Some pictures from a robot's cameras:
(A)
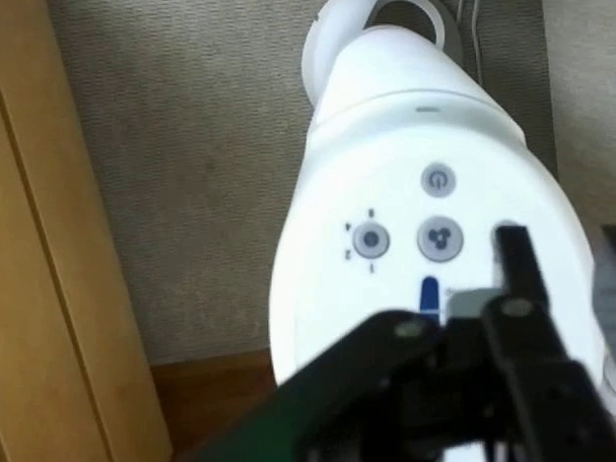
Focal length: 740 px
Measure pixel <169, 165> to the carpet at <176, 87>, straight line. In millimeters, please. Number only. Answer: 124
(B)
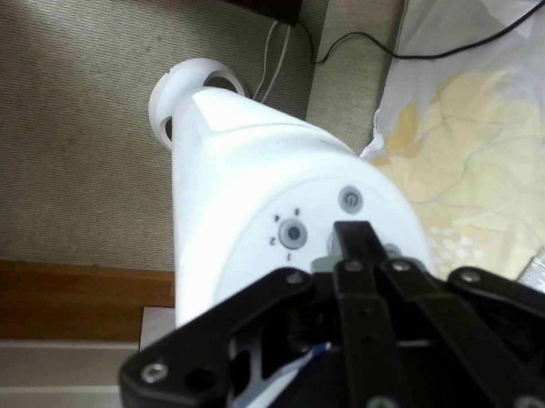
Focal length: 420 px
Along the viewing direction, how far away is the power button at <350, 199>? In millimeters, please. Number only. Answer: 182
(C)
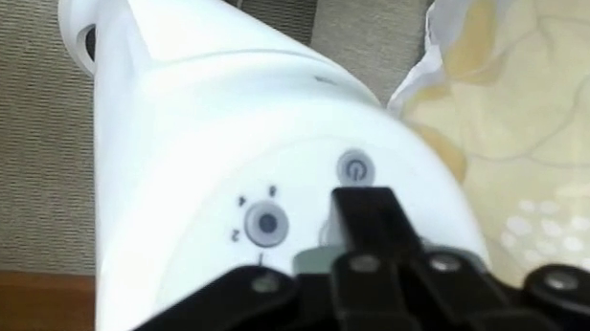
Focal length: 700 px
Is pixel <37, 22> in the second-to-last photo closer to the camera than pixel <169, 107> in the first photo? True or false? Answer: True
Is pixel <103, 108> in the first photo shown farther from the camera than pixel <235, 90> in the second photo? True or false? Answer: True
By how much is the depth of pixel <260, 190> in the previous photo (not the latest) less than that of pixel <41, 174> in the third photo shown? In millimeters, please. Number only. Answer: 928
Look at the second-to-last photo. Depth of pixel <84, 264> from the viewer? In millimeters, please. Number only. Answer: 1099
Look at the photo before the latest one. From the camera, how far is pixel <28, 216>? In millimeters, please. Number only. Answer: 1031
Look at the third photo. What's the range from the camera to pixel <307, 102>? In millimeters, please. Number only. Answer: 207
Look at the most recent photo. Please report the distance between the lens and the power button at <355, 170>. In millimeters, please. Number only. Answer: 205
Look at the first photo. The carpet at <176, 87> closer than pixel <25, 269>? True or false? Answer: False
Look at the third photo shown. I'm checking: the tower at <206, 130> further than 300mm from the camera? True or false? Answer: False
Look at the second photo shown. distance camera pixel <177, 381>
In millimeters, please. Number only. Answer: 83
